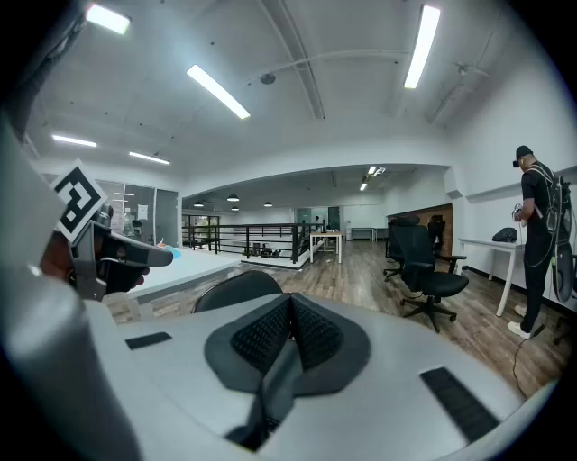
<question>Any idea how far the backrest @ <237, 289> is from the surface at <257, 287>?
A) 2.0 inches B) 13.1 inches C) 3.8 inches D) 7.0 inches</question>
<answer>C)</answer>
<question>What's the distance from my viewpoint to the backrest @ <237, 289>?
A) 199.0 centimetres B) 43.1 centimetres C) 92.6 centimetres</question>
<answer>B)</answer>
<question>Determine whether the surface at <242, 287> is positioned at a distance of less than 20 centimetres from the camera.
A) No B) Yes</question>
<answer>A)</answer>
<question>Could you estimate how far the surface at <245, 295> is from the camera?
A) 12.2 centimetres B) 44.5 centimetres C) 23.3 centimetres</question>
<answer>B)</answer>
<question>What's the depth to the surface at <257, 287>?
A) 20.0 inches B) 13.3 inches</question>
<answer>A)</answer>
